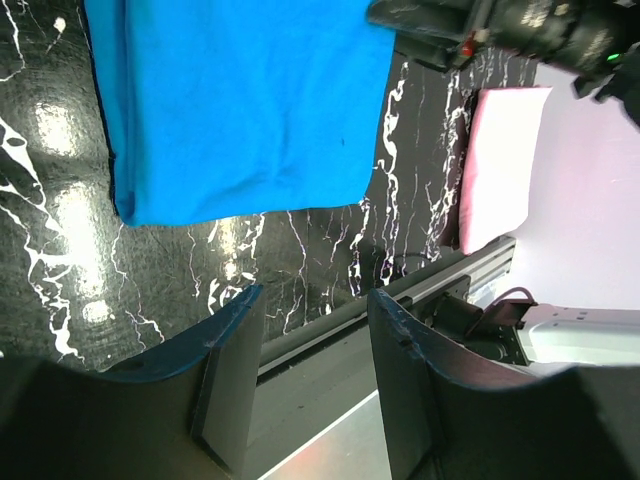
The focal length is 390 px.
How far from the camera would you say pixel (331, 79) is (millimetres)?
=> It's 305 millimetres away.
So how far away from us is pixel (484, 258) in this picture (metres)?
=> Estimated at 0.718 metres.
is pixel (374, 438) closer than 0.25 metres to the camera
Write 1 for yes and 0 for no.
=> 0
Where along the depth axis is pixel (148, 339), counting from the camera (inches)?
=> Looks like 11.3 inches.
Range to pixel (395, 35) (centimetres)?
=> The camera is 34.2 centimetres from pixel (395, 35).
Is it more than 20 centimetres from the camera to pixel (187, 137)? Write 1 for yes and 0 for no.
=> 1
